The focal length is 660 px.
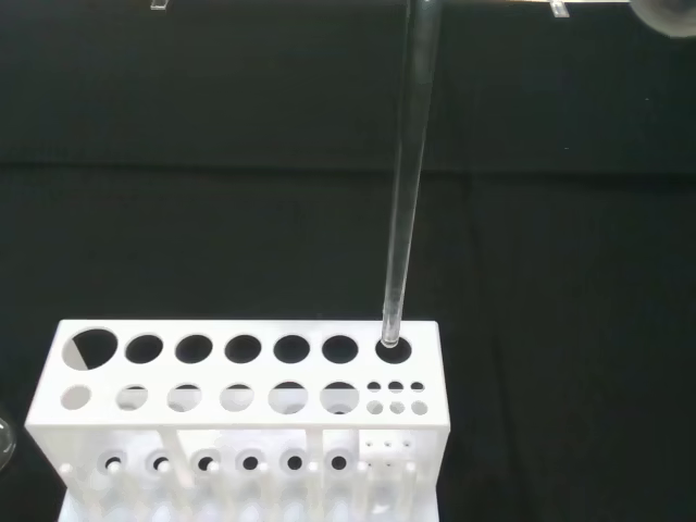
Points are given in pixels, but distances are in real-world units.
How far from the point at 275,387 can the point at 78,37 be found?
0.583 m

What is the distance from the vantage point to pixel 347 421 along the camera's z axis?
0.369 meters

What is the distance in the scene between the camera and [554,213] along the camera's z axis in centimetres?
61.4

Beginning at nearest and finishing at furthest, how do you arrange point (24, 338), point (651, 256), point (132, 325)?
point (132, 325) → point (24, 338) → point (651, 256)

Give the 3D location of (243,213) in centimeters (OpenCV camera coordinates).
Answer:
(-9.7, -4.4, 59.8)

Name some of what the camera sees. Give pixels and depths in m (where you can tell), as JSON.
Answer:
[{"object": "white test tube rack", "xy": [251, 402], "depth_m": 0.382}, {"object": "glass rod", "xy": [409, 184]}]

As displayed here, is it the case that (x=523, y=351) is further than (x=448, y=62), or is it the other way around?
(x=448, y=62)

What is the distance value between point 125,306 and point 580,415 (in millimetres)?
351

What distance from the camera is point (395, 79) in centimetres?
75.0

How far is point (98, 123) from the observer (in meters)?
0.676

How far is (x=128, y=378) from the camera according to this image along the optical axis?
1.247 ft

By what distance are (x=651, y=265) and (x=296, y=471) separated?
35.2cm

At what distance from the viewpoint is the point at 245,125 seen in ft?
2.245

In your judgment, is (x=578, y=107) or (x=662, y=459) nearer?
(x=662, y=459)

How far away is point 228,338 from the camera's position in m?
0.403

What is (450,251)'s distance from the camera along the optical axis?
0.577m

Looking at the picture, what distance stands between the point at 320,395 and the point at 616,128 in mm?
487

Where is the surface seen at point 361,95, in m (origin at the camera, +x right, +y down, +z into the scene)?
(0.011, -0.183, 0.728)
